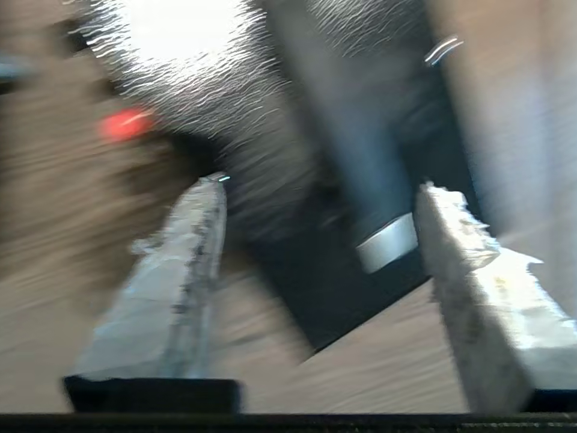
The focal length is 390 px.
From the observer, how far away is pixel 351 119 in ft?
0.638

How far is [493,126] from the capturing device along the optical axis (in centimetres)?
39.7

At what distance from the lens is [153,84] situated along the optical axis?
17.0cm

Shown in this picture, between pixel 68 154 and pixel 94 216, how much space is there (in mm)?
51

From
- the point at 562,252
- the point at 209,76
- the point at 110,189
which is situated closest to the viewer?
the point at 209,76

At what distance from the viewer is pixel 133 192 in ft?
1.016

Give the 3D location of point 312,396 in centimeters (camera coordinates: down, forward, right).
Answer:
(19.8, 42.0, 2.5)

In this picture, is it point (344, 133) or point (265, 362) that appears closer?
point (344, 133)

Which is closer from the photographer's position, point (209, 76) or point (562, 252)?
point (209, 76)

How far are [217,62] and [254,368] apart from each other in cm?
31.0

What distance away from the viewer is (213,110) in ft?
0.589

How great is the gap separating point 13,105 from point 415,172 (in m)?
0.279

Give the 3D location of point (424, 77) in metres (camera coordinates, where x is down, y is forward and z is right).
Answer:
(-0.072, 0.199, 0.070)

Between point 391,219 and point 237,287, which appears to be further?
point 237,287

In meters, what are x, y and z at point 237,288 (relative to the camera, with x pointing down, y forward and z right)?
(0.068, 0.358, -0.048)

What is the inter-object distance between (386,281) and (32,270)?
0.897 feet

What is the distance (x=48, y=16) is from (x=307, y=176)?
222mm

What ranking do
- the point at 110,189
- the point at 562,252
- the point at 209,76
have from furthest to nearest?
the point at 562,252 → the point at 110,189 → the point at 209,76

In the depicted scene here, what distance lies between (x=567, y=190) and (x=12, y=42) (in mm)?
568

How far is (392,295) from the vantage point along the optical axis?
0.240 meters

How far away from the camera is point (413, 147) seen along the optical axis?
0.208 m

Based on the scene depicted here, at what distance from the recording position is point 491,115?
39.4 centimetres

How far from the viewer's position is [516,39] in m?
0.379
